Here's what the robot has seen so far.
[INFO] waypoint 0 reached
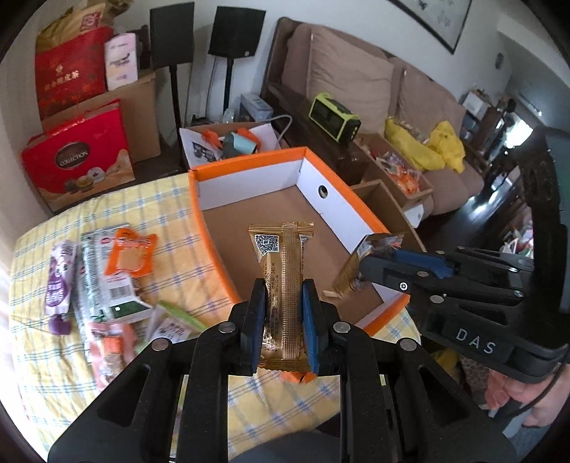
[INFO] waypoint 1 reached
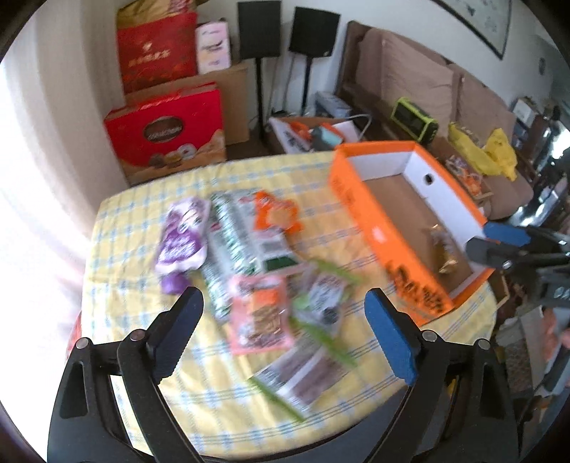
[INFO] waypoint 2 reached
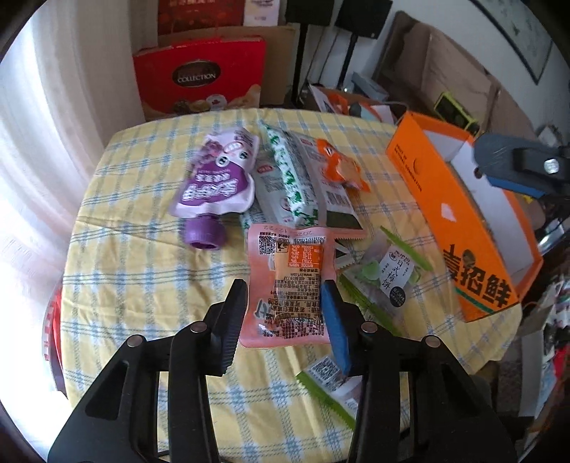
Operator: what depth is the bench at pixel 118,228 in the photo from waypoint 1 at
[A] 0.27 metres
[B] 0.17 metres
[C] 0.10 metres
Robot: A
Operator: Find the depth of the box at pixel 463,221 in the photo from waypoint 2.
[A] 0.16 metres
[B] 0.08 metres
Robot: A
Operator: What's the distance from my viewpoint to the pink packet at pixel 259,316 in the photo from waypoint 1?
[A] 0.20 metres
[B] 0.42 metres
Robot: A
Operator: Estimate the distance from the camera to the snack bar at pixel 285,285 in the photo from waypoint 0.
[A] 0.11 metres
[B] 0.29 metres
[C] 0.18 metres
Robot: A
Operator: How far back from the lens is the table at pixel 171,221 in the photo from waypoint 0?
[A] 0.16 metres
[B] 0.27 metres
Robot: B
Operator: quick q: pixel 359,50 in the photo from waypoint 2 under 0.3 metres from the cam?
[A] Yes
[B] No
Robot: B
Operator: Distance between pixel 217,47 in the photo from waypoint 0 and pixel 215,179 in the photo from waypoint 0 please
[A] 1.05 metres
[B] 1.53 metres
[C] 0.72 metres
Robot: C
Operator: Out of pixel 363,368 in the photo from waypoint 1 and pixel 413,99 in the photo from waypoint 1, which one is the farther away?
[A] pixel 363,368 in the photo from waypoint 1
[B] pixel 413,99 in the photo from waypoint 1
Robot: B
